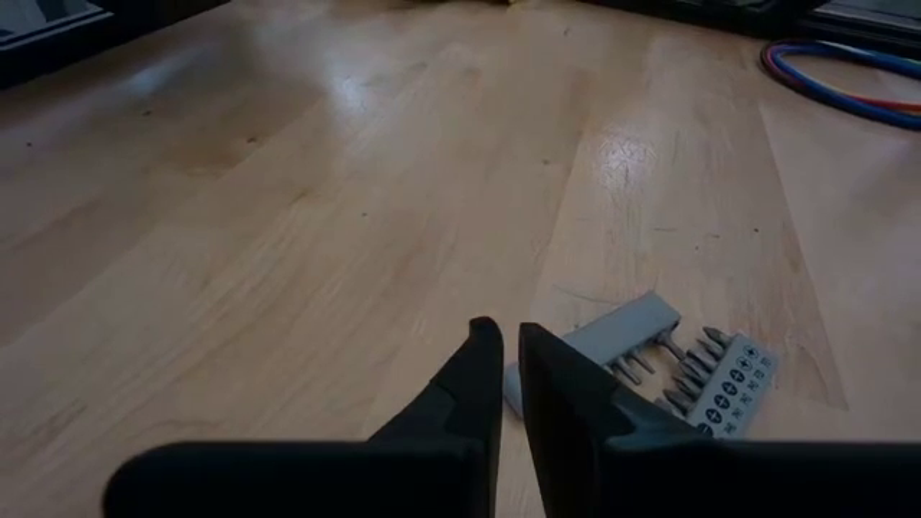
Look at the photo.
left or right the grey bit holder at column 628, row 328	Right
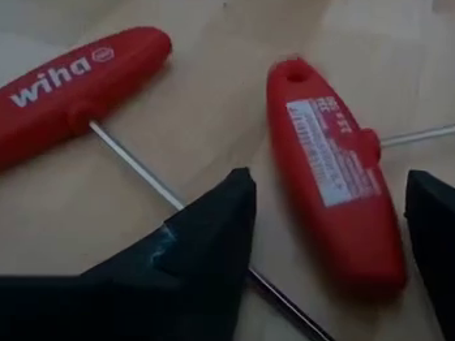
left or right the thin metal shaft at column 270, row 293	Left
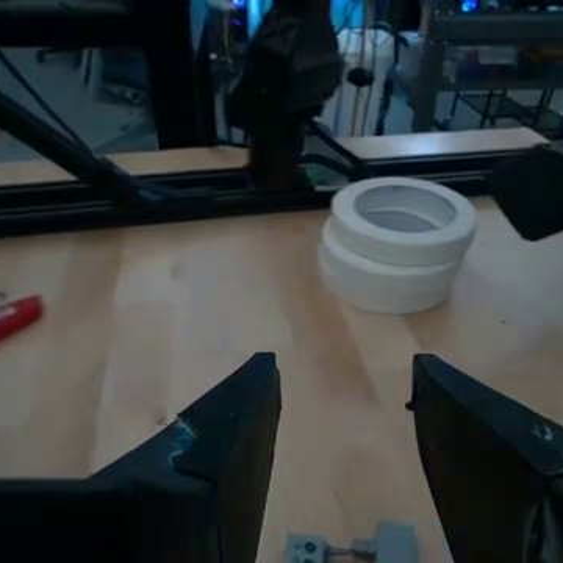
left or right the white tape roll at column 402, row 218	Right
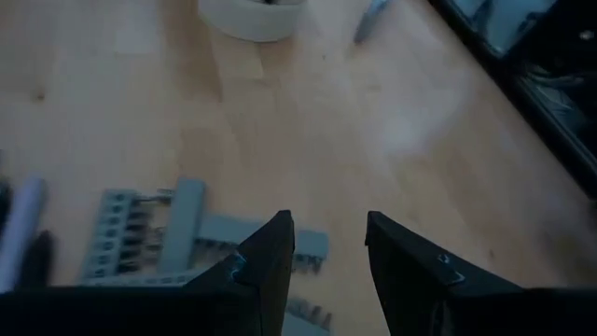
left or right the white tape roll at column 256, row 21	Left
